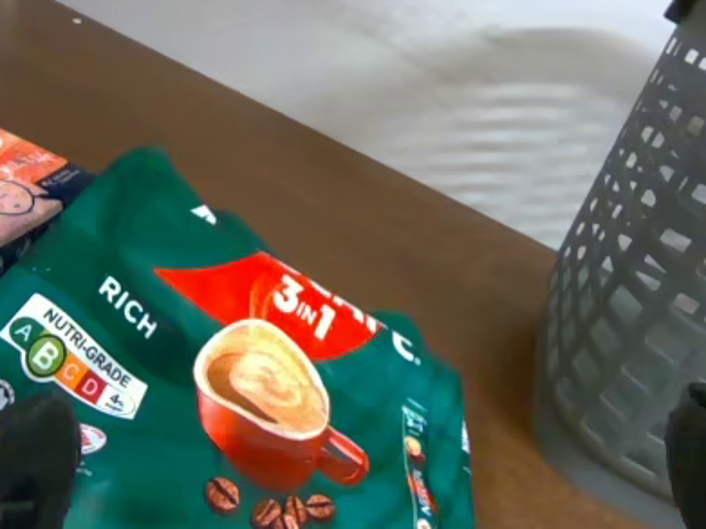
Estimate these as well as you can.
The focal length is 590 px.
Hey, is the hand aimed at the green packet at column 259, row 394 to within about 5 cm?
Nope

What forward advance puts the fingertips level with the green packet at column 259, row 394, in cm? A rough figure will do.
9 cm

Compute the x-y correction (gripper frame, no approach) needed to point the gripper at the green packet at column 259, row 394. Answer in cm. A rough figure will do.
5 cm left; 8 cm down

